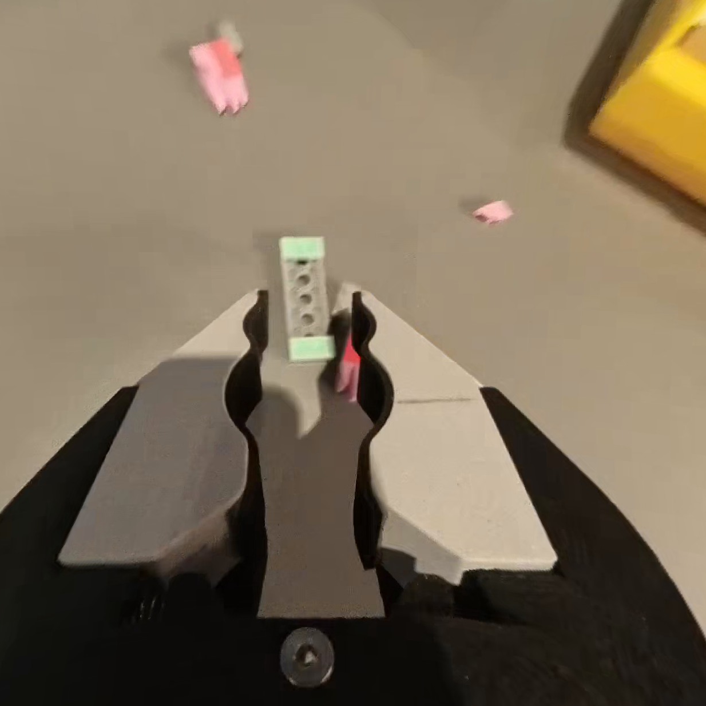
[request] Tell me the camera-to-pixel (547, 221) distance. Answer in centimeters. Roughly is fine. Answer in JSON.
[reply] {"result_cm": 22}
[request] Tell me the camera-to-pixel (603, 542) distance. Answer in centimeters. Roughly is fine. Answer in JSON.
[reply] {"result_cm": 7}
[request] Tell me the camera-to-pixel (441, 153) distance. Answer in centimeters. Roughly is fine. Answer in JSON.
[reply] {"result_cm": 21}
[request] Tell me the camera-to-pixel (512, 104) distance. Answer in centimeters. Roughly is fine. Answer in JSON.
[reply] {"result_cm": 23}
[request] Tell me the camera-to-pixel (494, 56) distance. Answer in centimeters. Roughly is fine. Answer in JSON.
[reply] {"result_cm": 24}
